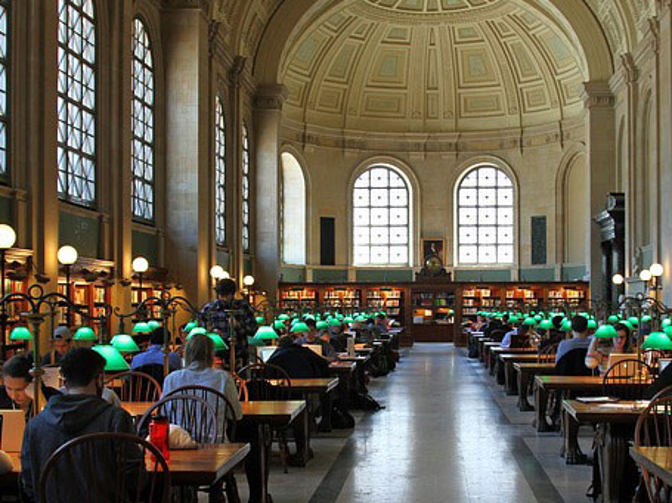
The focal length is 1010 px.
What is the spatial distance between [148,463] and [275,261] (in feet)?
90.2

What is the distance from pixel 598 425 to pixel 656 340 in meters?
1.13

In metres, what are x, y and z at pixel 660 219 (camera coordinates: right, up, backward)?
(7.40, 0.75, -22.58)

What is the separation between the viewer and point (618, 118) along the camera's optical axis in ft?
98.4

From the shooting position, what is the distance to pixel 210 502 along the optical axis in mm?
7543

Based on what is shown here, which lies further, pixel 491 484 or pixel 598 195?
pixel 598 195

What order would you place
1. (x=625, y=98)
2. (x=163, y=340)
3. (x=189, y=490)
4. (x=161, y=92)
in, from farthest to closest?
(x=625, y=98)
(x=161, y=92)
(x=163, y=340)
(x=189, y=490)

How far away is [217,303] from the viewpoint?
1231 cm

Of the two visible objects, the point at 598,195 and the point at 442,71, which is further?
the point at 442,71

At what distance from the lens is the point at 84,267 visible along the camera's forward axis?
55.3 ft

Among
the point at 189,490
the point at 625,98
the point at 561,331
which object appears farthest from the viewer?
the point at 625,98

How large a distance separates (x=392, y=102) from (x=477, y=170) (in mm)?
4207

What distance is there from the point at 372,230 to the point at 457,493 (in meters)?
31.7

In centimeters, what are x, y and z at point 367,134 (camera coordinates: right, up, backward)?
(123, 445, -3914)

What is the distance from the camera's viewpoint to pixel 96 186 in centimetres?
1838

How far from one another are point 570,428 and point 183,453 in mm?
5259

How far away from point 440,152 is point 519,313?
35.9ft

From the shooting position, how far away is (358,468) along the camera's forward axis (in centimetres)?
959

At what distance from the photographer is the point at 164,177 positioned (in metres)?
22.5

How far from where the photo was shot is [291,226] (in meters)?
38.4

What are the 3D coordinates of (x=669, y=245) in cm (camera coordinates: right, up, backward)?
(720, 14, -2132)

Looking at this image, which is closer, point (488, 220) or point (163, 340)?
point (163, 340)

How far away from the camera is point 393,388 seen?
18.8m
